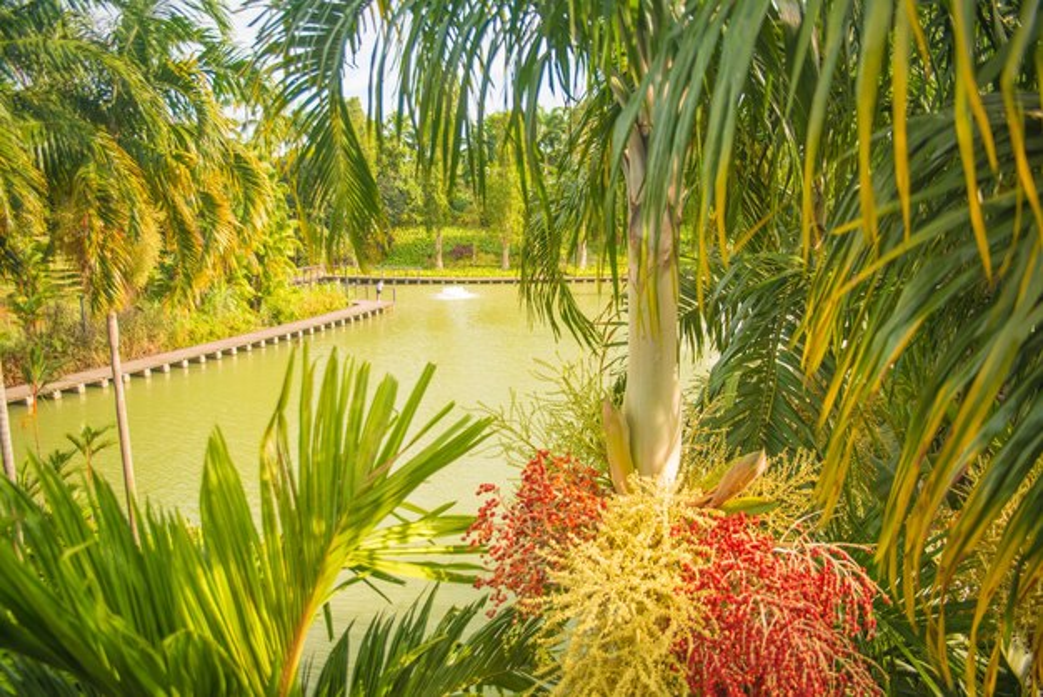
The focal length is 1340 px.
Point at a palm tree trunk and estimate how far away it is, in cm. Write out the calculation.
Position in the image: (650, 334)
Endpoints: (637, 130), (660, 481)
Size in pixels = sqrt((660 - 637)**2 + (481 - 130)**2) = 352 px
Physical size ~ 110.0 cm
Depth = focal length * physical size / size in pixels = 1340 * 110.0 / 352 = 418.8 cm
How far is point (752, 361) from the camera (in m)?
4.61
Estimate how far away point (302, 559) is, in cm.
381.3
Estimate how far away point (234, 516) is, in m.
3.80
